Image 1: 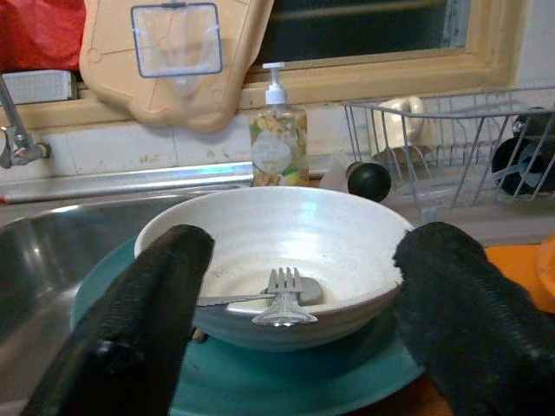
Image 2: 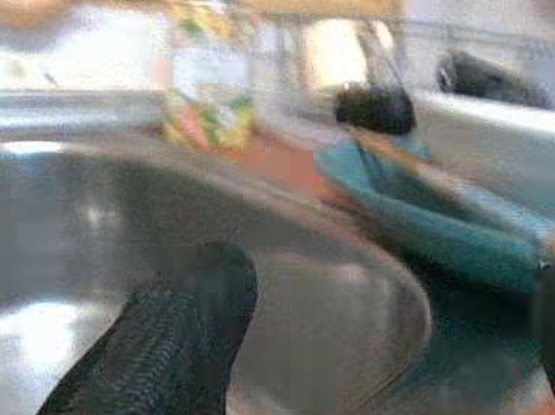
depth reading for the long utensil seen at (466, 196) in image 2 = 26.4 centimetres.
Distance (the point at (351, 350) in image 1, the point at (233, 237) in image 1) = 11.9 centimetres.
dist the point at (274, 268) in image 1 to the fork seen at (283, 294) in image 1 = 3.4 centimetres.
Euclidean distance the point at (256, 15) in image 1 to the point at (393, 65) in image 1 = 24.7 centimetres.
